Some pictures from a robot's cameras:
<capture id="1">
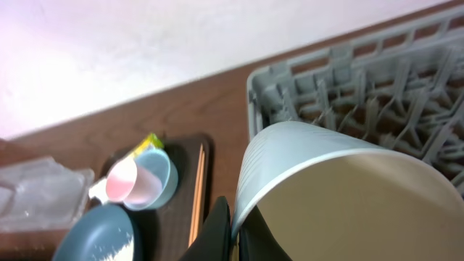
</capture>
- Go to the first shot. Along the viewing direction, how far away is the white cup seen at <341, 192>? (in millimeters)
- 129 mm.
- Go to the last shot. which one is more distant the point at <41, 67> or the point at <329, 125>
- The point at <41, 67>.
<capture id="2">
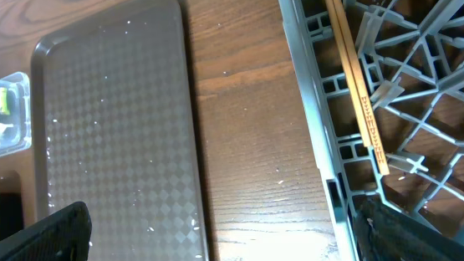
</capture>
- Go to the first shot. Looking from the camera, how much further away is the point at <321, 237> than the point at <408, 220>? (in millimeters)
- 28 mm.
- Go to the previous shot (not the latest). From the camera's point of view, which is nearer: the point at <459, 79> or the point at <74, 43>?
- The point at <459, 79>.
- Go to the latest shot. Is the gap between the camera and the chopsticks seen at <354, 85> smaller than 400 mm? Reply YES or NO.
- YES.
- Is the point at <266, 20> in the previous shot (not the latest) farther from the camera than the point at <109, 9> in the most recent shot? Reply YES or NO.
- YES.
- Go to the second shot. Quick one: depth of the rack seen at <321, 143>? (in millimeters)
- 194 mm.
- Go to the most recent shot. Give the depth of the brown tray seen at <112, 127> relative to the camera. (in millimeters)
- 386 mm.
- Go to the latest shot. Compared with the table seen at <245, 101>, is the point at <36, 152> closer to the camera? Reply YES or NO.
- NO.
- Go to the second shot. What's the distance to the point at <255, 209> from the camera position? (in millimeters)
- 312 mm.
